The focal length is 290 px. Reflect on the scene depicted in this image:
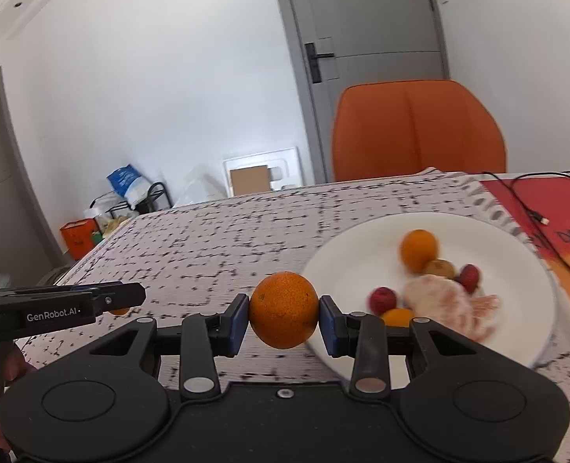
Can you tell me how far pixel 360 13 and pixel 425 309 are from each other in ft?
5.397

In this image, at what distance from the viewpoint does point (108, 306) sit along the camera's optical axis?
0.163 meters

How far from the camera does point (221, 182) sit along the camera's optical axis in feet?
6.034

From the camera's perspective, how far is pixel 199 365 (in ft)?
0.209

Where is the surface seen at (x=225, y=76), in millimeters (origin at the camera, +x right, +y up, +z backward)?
(-346, 901, -1511)

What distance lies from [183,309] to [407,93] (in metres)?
0.734

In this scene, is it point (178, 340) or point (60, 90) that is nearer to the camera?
point (178, 340)

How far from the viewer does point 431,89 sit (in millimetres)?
650

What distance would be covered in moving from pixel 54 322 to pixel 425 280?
0.249 metres

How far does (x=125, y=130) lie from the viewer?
173.9 cm

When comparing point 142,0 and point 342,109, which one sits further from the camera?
point 142,0

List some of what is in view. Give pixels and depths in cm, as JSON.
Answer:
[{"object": "white plate", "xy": [360, 242], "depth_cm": 27.0}, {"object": "larger orange", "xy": [283, 315], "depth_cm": 12.1}, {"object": "brownish fruit", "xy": [439, 269], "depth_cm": 21.2}]

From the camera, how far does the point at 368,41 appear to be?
1.299m

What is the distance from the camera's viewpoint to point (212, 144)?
173.0cm

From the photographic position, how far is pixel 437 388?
5.1 cm

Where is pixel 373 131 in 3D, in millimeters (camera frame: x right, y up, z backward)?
(213, 243, -657)

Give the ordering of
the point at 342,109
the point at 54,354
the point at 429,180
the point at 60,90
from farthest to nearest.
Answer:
the point at 60,90 > the point at 342,109 > the point at 429,180 > the point at 54,354

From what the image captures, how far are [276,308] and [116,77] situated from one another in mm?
2124
